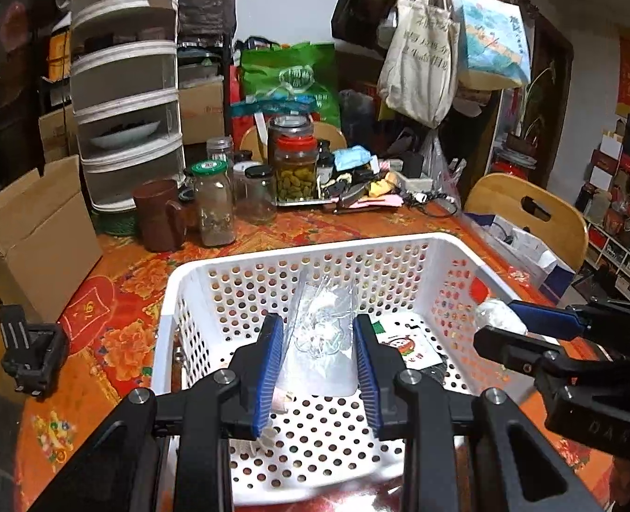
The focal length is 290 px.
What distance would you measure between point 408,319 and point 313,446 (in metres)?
0.20

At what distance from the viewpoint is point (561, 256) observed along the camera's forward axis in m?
0.55

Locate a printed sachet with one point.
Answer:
(406, 348)

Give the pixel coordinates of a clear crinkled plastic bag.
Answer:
(322, 346)

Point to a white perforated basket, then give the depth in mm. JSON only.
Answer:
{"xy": [315, 252], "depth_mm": 284}

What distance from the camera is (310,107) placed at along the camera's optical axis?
0.97 meters

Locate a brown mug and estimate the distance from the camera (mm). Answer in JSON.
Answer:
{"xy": [159, 215], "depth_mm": 436}

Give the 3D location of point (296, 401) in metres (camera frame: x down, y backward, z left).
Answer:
(0.146, -0.263, 0.019)

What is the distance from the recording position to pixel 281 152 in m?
0.57

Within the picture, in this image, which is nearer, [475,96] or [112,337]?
[112,337]

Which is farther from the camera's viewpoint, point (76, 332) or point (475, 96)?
point (475, 96)

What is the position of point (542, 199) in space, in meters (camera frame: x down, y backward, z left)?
(-0.151, -0.607, -0.635)

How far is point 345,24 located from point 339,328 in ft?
3.09

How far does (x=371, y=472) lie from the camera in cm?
20.0

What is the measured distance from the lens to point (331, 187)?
62.5 cm

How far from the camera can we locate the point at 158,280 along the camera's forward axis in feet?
1.34

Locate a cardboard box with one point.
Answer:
(35,238)

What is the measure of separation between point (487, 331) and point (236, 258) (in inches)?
8.54

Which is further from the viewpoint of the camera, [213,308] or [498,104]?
[498,104]

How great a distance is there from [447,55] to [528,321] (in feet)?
2.69

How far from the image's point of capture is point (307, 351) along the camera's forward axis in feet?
0.36

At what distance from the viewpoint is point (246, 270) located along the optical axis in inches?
10.75
